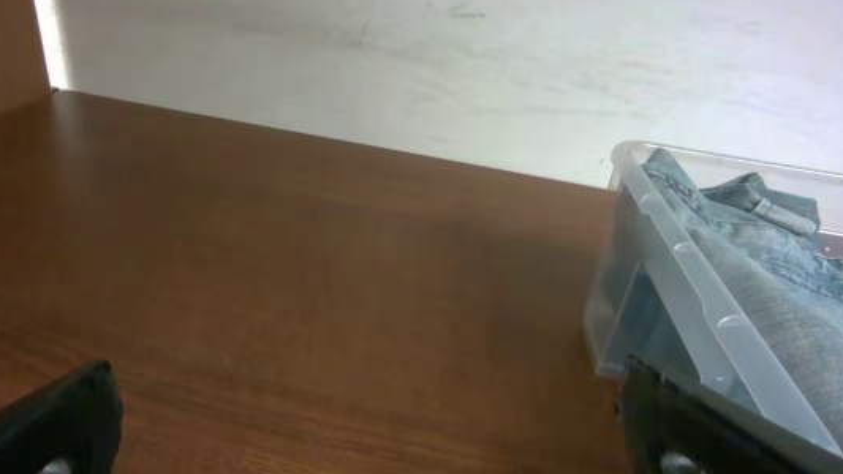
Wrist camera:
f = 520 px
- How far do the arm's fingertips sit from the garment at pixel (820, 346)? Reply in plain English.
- Distance from the fingertips to the garment: 0.202 meters.
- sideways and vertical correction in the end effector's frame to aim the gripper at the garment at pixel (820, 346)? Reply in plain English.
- The gripper should go 0.174 meters right and 0.064 meters down.
